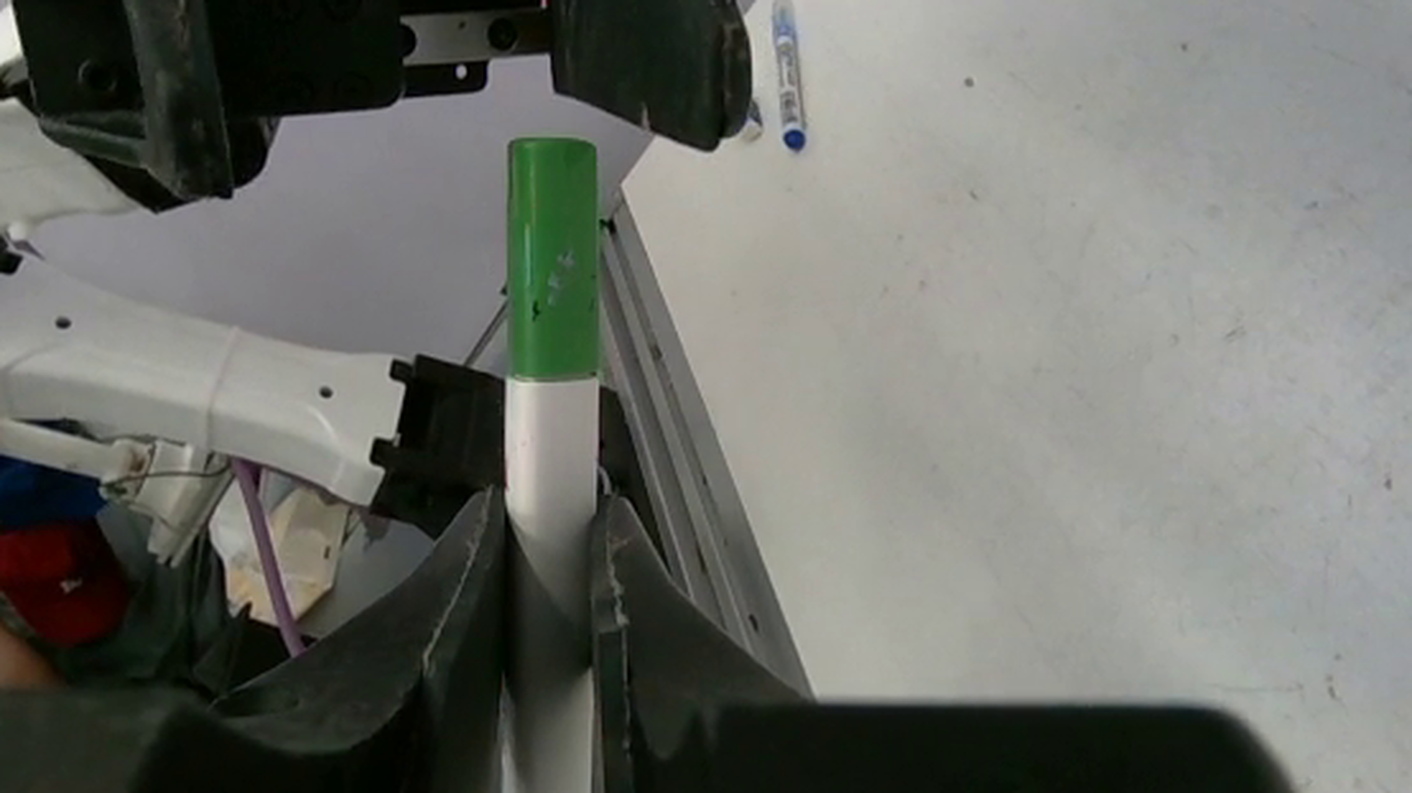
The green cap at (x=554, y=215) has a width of 1 centimetre.
